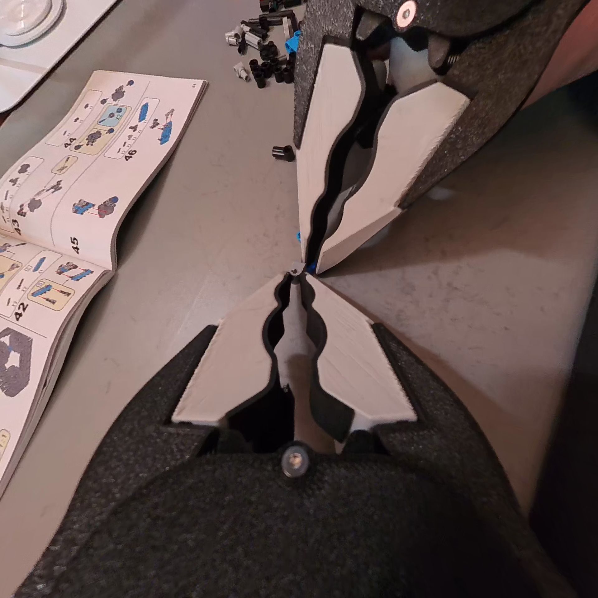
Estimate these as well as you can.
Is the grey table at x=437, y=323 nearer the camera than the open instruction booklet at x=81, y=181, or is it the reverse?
grey table
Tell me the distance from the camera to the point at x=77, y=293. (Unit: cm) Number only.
17.3
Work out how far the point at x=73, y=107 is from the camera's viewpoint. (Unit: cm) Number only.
23.7
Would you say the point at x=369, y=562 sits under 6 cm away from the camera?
yep
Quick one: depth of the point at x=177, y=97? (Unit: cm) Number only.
22.0
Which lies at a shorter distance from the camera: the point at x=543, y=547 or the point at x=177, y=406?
point at x=177, y=406
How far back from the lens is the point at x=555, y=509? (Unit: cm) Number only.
11.1
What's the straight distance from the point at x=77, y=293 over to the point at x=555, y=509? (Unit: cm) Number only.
29.0
